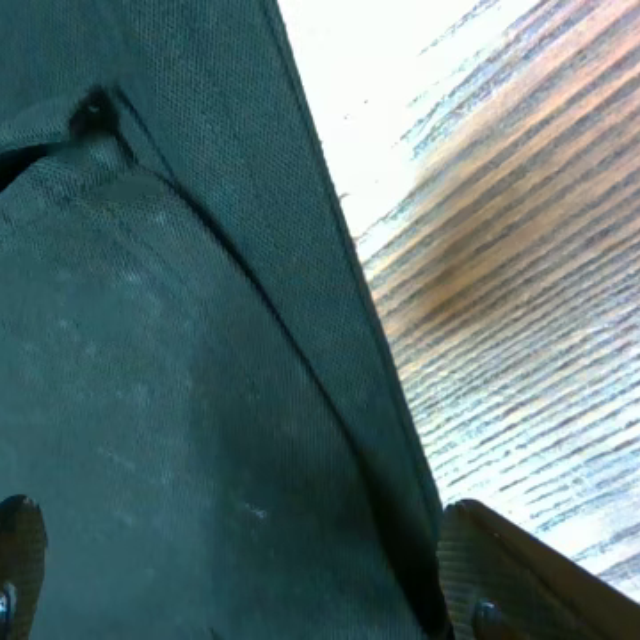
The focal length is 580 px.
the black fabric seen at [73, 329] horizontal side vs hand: Left
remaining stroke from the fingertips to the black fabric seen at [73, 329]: 0.069 m
